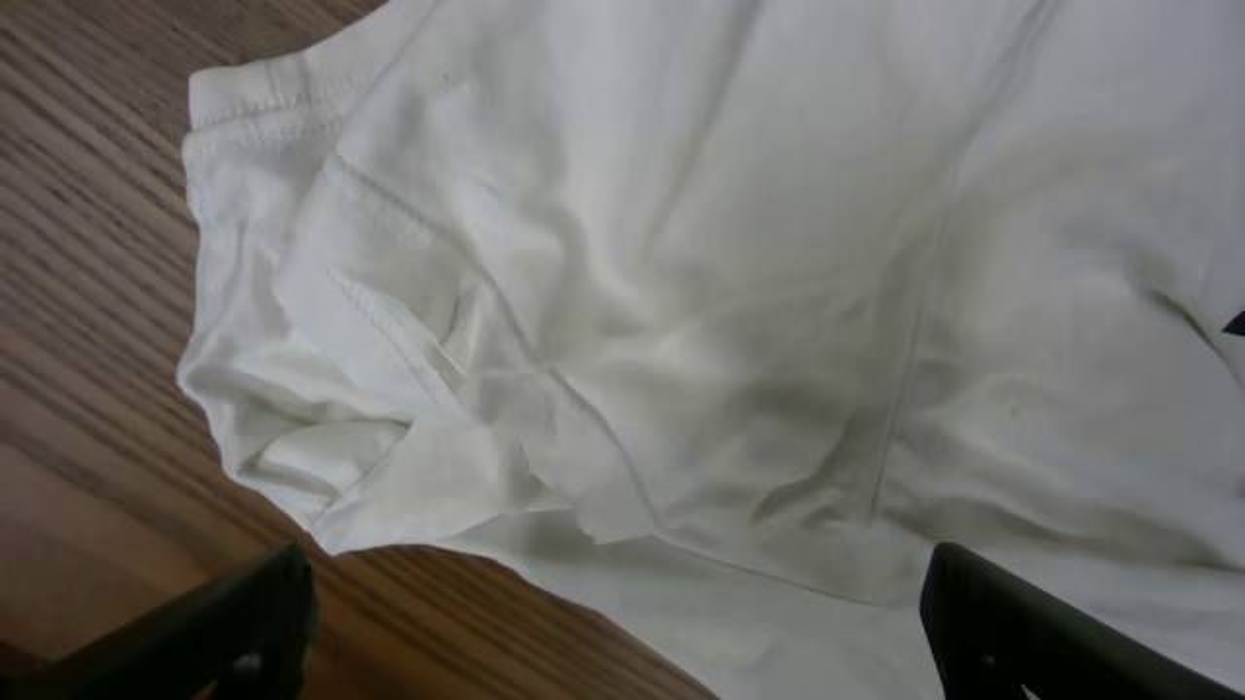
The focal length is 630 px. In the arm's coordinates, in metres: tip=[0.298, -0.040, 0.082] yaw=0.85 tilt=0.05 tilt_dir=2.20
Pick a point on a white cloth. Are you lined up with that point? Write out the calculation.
White cloth: at (724, 294)
Going straight down, the gripper lands at: (618, 338)
Gap right in the picture ≈ 0.030 m
Gap up in the picture ≈ 0.013 m
Picture right, in the arm's axes = (cos(yaw), sin(yaw)) = (cos(0.85), sin(0.85)) = (0.660, 0.751)
Picture up, in the arm's axes = (-sin(yaw), cos(yaw)) = (-0.751, 0.660)
Move = gap right · picture right + gap up · picture up = 0.030 · (0.660, 0.751) + 0.013 · (-0.751, 0.660) = (0.010, 0.031) m
Goal = tip + move = (0.298, -0.040) + (0.010, 0.031) = (0.308, -0.009) m
Length of the move = √(0.010² + 0.031²) = 0.033 m
Lined up (within 0.02 m)? 0.033 ≥ 0.02, so no
